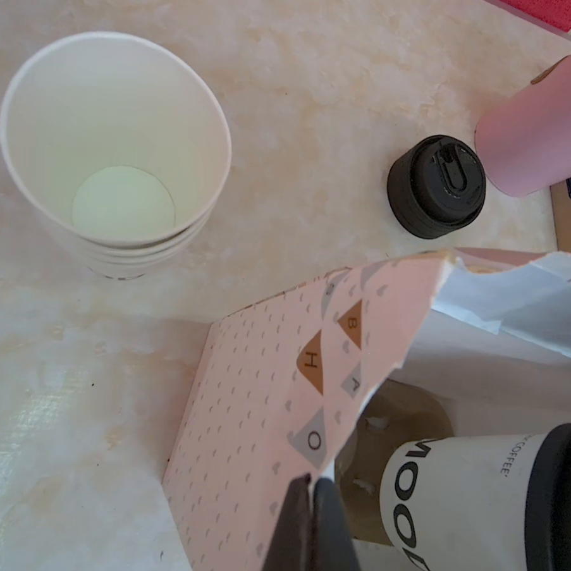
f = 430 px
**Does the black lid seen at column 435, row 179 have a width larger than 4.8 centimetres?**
Yes.

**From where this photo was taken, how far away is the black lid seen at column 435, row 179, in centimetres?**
39.2 centimetres.

